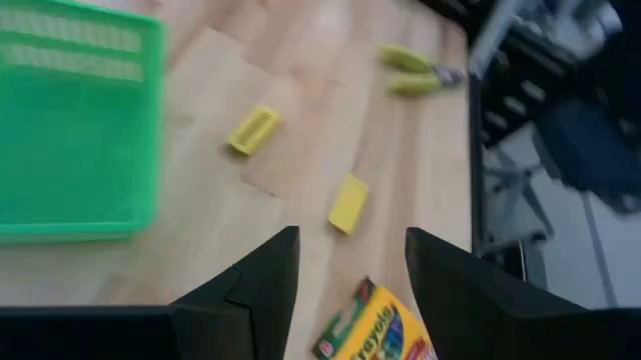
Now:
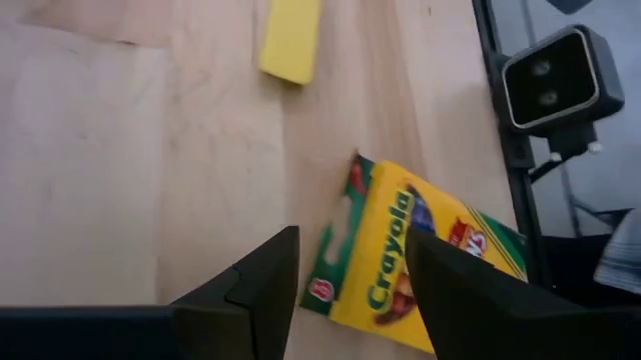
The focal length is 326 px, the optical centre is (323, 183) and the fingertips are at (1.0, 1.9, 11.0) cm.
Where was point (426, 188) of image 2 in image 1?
[403, 310]
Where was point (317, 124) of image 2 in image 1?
[351, 256]
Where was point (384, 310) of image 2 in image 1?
out of view
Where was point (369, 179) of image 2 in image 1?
[370, 294]
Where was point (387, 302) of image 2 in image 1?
out of view
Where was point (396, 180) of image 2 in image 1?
[385, 299]
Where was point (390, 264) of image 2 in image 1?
[369, 346]
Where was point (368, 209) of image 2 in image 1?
[365, 310]
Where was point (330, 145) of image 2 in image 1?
[354, 269]
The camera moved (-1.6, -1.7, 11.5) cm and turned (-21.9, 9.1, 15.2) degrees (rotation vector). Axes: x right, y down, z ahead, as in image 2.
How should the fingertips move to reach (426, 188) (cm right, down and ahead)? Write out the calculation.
Match in image 1: (403, 310)
Lens distortion: small
With the camera's turn undone = (403, 310) rotated by (21.9, -9.1, -15.2) degrees = (359, 163)
Parallax in x = 359 − 426 = -67 px
Pixels from centre = 359 − 323 = 36 px
Depth = (focal length × move right − pixels from centre × move ahead) / parallax = (326 × (-1.6) − 36 × 11.5) / (-67) = (-521.6 − 414) / (-67) = -935.6 / (-67) = 14.0 cm
Right of the camera = (x − centre x) × depth / focal length = (426 − 323) × 14.0 / 326 = 4.4 cm
Down from the camera = (y − centre y) × depth / focal length = (188 − 183) × 14.0 / 326 = 0.2 cm
From the fingertips = (right, down, depth) − fingertips = (4.4, 0.2, 14.0) − (1.0, 1.9, 11.0) = (3.4, -1.7, 3.0) cm
Between the fingers? no
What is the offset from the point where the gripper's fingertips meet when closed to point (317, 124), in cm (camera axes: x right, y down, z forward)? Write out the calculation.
Match in image 1: (351, 256)
Lens distortion: small
With the camera's turn undone = (351, 256) rotated by (21.9, -9.1, -15.2) degrees = (300, 128)
Parallax in x = 300 − 317 = -17 px
Pixels from centre = 300 − 323 = -23 px
Depth = (focal length × move right − pixels from centre × move ahead) / parallax = (326 × (-1.6) − (-23) × 11.5) / (-17) = (-521.6 − (-264.5)) / (-17) = -257.1 / (-17) = 15.1 cm
Right of the camera = (x − centre x) × depth / focal length = (317 − 323) × 15.1 / 326 = -0.3 cm
Down from the camera = (y − centre y) × depth / focal length = (124 − 183) × 15.1 / 326 = -2.7 cm
From the fingertips = (right, down, depth) − fingertips = (-0.3, -2.7, 15.1) − (1.0, 1.9, 11.0) = (-1.3, -4.6, 4.1) cm
Between the fingers? no
